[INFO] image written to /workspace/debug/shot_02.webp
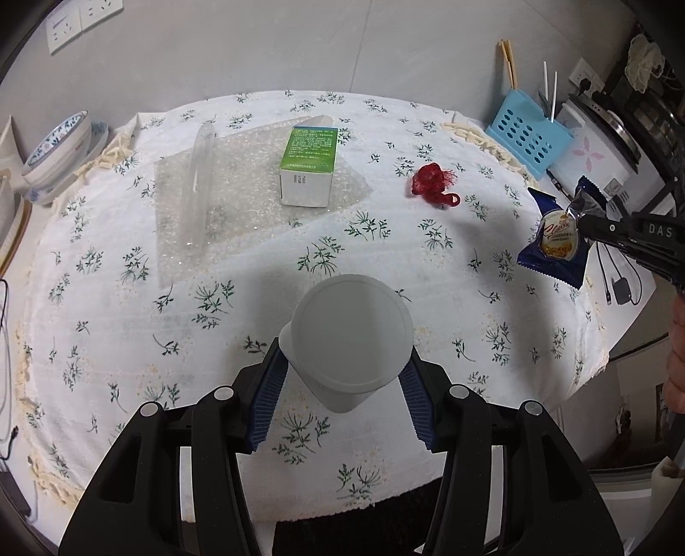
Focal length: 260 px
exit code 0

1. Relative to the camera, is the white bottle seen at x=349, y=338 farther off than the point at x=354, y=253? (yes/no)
No.
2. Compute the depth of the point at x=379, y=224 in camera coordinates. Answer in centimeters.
Roughly 26.7 centimetres.
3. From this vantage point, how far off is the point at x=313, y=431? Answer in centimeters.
Roughly 17.4 centimetres.
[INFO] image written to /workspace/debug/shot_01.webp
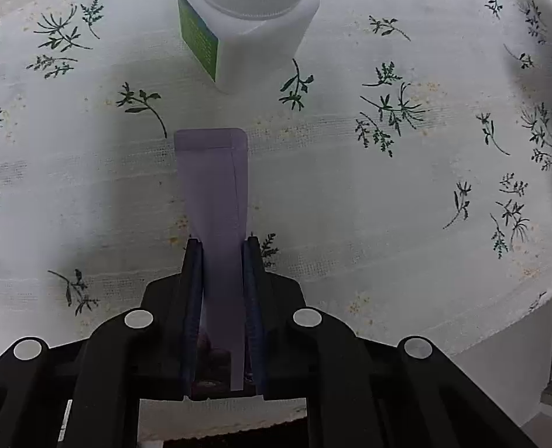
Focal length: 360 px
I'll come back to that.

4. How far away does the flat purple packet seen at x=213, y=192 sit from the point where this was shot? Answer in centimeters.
Roughly 12.8 centimetres.
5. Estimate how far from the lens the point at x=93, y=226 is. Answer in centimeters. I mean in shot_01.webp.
Roughly 13.0 centimetres.
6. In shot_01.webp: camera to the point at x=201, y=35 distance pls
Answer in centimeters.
Roughly 11.4 centimetres.
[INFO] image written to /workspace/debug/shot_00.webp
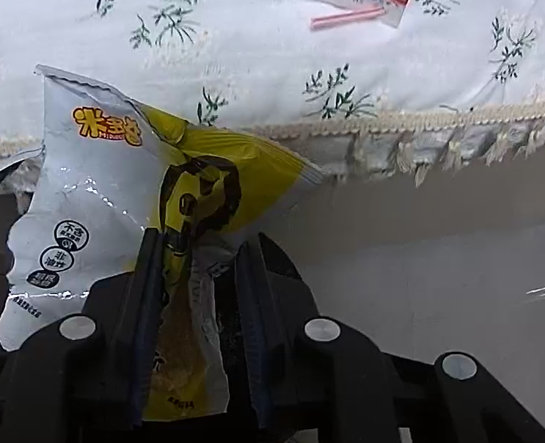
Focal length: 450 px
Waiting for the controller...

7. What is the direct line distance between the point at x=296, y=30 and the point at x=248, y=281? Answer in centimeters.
Roughly 16.0 centimetres.
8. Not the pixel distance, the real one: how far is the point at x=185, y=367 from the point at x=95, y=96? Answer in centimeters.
Roughly 8.1 centimetres.
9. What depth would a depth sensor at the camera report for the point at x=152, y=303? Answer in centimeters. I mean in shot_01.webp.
Roughly 8.5 centimetres.
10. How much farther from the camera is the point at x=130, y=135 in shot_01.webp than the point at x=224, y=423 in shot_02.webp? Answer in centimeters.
7.1 centimetres.
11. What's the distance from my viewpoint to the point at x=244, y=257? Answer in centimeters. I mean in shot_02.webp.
Roughly 22.7 centimetres.
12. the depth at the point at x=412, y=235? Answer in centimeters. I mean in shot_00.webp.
Roughly 105.4 centimetres.
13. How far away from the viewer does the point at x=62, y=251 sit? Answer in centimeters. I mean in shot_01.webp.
Roughly 12.6 centimetres.
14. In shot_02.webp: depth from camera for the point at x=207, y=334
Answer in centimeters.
Roughly 19.2 centimetres.
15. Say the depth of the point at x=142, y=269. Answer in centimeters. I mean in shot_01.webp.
Roughly 13.3 centimetres.
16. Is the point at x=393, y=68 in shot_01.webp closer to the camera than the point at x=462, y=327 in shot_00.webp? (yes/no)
Yes.
